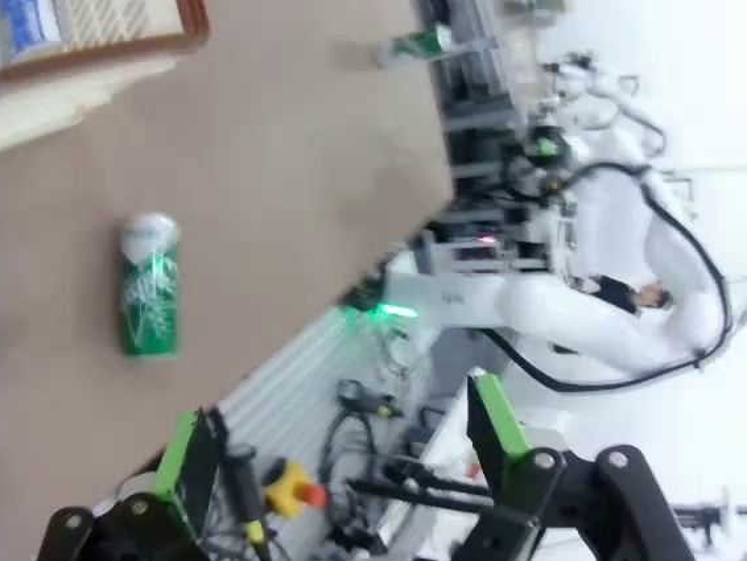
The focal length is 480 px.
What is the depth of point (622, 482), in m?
0.084
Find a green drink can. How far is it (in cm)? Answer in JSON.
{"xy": [149, 235], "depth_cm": 41.2}
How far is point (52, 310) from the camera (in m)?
0.378
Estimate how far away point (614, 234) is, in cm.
286.9
